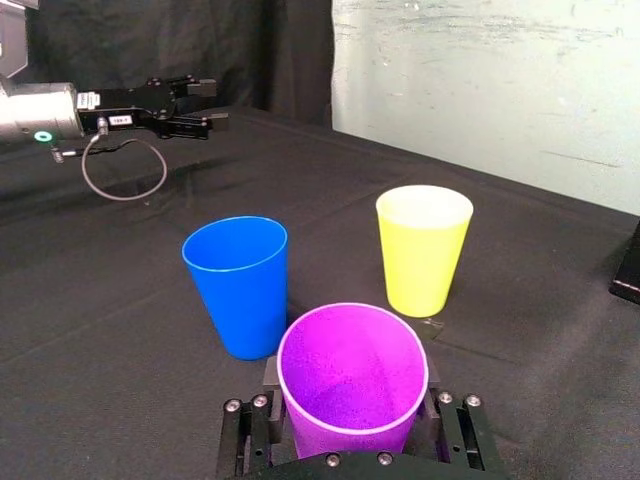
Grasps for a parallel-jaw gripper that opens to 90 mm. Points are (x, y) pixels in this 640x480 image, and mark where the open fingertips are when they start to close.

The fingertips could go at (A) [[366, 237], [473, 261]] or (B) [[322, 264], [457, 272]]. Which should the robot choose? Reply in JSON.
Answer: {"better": "A", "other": "slips"}

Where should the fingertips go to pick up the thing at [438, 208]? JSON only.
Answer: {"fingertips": [[361, 237], [483, 247]]}

